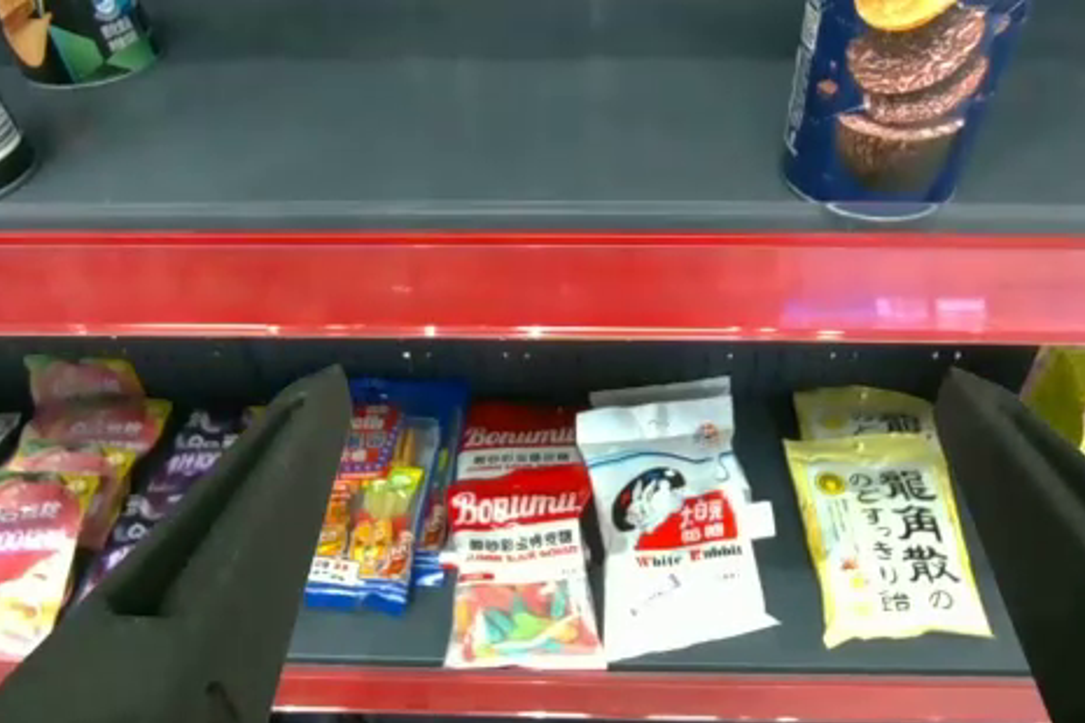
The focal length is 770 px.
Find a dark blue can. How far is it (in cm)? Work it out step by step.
Pixel: (899, 94)
Edge pixels: (789, 110), (985, 110)
Size in pixels = 985 - 789 = 196 px
True size ≈ 6.2 cm
Depth = focal length × true size / size in pixels = 770 × 6.2 / 196 = 24.4 cm
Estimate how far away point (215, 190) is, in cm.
29.7
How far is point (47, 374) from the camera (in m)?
0.787
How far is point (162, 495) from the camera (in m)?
0.705
